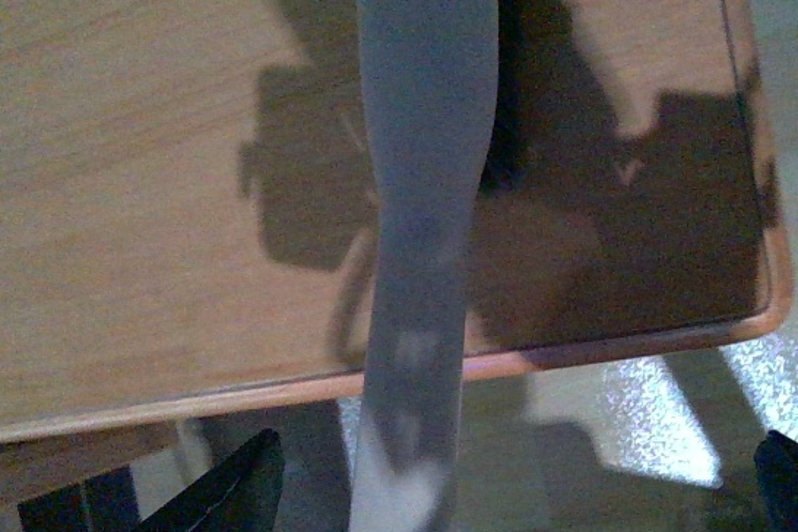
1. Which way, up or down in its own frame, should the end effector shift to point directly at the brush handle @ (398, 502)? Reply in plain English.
To aim directly at the brush handle @ (398, 502), the end effector must shift, in its own frame, down.
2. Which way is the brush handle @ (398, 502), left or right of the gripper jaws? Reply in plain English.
Aligning the TCP with the brush handle @ (398, 502) requires a shift to the left.
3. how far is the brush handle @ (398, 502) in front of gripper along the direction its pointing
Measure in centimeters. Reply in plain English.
The along-axis distance from the fingertips to the brush handle @ (398, 502) works out to 0.8 cm.
